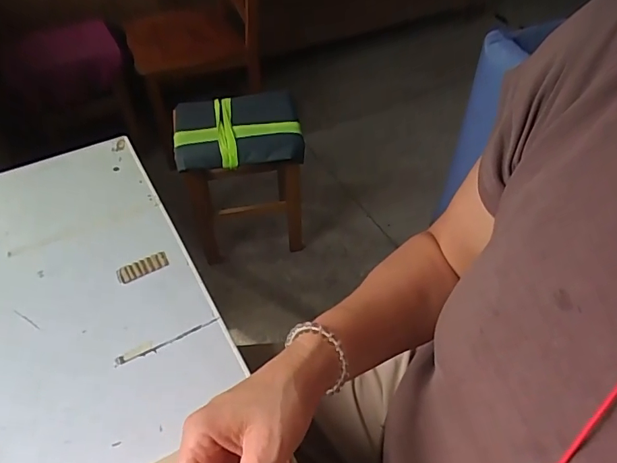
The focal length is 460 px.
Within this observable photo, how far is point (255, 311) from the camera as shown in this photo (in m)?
1.372

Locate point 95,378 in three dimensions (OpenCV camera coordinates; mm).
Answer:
(-210, 145, 454)

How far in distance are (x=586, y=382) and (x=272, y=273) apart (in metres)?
1.224

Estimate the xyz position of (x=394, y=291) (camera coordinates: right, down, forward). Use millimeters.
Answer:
(72, 50, 381)

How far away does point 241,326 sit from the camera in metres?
1.343

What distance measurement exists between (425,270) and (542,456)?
0.192m

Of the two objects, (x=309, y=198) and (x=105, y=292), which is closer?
(x=105, y=292)

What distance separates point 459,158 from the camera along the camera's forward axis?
1.130 meters

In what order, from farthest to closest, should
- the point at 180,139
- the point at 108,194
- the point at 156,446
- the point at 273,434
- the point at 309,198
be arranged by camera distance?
the point at 309,198
the point at 180,139
the point at 108,194
the point at 156,446
the point at 273,434

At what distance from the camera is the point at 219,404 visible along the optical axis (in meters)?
0.296

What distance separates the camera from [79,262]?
0.558 m

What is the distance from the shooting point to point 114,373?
0.458 m

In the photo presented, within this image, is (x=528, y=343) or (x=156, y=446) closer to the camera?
(x=528, y=343)

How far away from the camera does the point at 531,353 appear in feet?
0.777

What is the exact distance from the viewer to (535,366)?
23.4cm

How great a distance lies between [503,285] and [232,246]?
1300 millimetres

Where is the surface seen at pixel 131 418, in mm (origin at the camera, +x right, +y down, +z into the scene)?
(-166, 175, 432)

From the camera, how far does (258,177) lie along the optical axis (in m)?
1.505

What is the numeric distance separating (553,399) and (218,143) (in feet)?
3.428

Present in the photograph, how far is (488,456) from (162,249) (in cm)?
42.5

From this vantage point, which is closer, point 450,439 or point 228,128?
point 450,439

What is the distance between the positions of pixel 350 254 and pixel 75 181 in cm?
100.5

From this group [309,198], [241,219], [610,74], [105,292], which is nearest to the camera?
[610,74]
